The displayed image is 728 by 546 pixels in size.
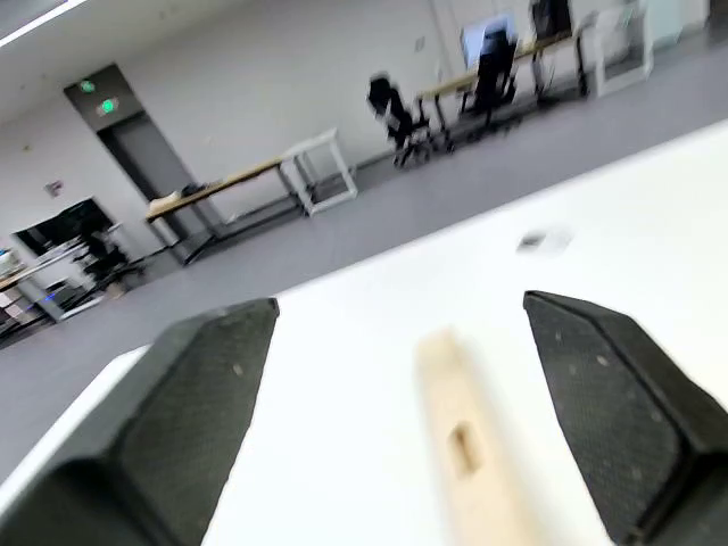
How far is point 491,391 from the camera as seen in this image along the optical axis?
25.4cm

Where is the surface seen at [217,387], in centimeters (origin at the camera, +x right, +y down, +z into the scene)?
(-3.2, 1.9, 6.8)

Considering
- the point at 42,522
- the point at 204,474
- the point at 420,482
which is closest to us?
the point at 42,522

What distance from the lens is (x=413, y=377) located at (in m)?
0.300

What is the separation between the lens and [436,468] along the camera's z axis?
8.70 inches

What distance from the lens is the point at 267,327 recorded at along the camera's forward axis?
9.3 cm

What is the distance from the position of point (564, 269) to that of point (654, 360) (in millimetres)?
324

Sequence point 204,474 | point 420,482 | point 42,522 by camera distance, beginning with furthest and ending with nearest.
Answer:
1. point 420,482
2. point 204,474
3. point 42,522

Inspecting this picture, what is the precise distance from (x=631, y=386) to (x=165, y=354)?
3.13 inches

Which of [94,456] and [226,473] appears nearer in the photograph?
[94,456]

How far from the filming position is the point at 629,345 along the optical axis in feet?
0.203

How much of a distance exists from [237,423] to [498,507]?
171 millimetres

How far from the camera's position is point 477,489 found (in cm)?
19.8

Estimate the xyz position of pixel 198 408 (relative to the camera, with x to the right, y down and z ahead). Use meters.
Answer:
(-0.033, 0.021, 0.062)

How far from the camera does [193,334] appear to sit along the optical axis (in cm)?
6.4

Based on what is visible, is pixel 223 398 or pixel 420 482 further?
pixel 420 482

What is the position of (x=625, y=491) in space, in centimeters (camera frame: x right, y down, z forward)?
(4.2, 3.5, 5.9)

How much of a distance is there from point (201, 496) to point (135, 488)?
1.6 centimetres

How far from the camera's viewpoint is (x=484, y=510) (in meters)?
0.188

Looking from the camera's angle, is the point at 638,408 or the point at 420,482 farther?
the point at 420,482

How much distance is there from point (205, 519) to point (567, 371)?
78mm

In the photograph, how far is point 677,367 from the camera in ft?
0.187
